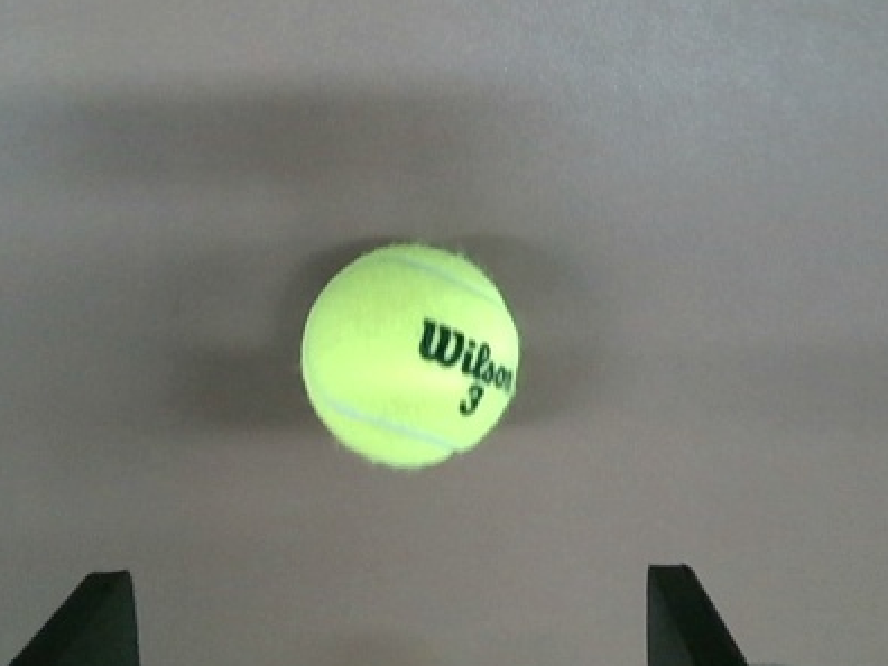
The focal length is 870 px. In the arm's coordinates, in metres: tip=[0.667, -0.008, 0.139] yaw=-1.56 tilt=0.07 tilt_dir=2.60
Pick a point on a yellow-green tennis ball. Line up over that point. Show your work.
Yellow-green tennis ball: at (411, 337)
Spot straight below the gripper: (420, 423)
Offset right in the image ≈ -0.002 m
Offset up in the image ≈ 0.025 m
Image right, in the arm's axes = (cos(yaw), sin(yaw)) = (cos(-1.56), sin(-1.56)) = (0.011, -1.000)
Image up, in the arm's axes = (-sin(yaw), cos(yaw)) = (1.000, 0.011)
Move = offset right · image right + offset up · image up = -0.002 · (0.011, -1.000) + 0.025 · (1.000, 0.011) = (0.025, 0.002) m
New position = tip + move = (0.667, -0.008) + (0.025, 0.002) = (0.692, -0.006) m
Length of the move = √(0.025² + 0.002²) = 0.025 m
Already lined up (within 0.02 m)? 0.025 ≥ 0.02, so no
